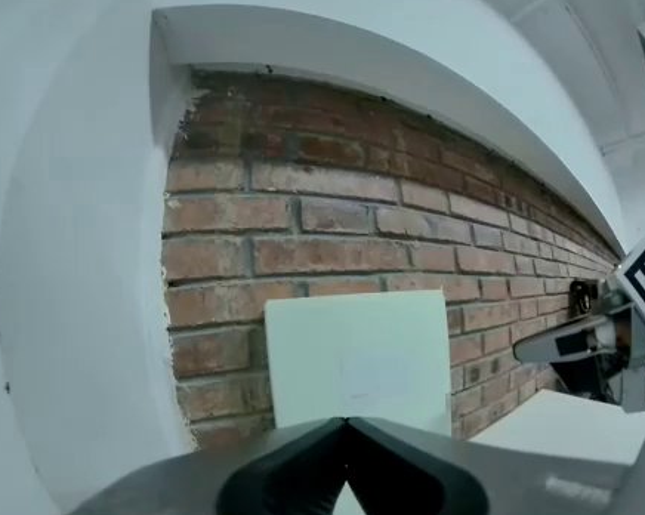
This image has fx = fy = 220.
How far does the spot at (235, 111) lie from the point of view of this shot? No need to be exact. roughly 13 inches
Looking at this photo, what's the depth of the spot at (400, 130)? No need to be exact. roughly 16 inches
Find the depth of the spot at (187, 165). No need to be exact. roughly 11 inches
Between the spot at (466, 395) and the spot at (360, 332), which is nearer the lens? the spot at (360, 332)
